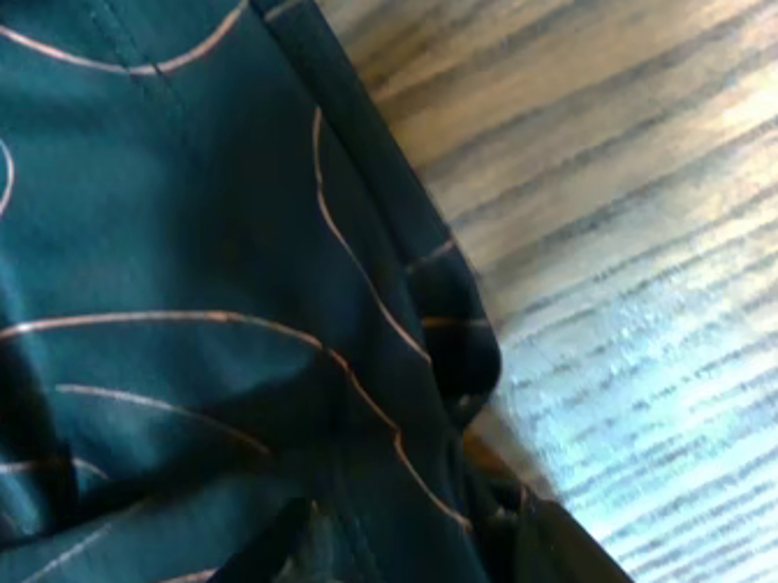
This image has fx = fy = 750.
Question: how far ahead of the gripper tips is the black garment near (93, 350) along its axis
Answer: 2.5 cm

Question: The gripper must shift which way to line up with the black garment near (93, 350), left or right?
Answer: Left

